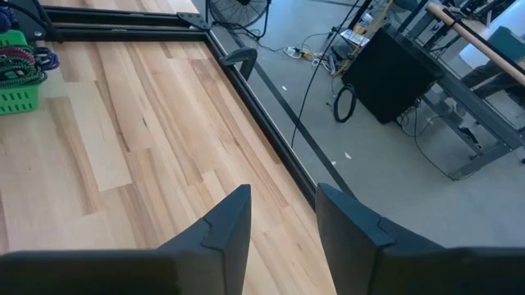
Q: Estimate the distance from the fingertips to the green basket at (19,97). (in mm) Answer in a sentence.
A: Measured at the fingertips, my distance to the green basket is 398 mm.
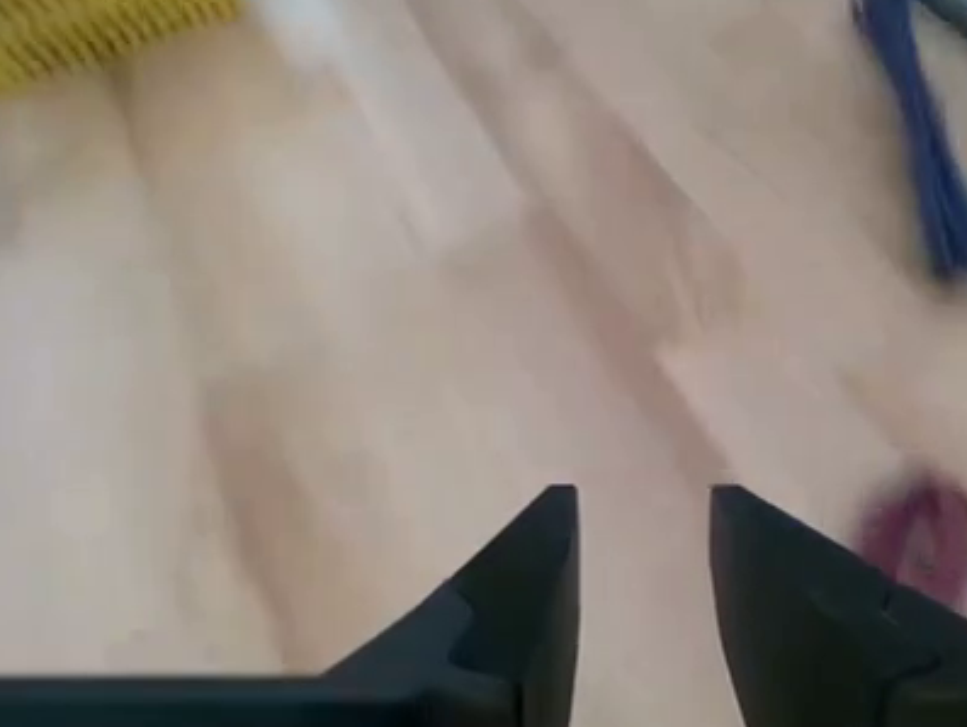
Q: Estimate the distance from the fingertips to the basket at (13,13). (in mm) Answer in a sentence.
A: Measured at the fingertips, my distance to the basket is 370 mm.
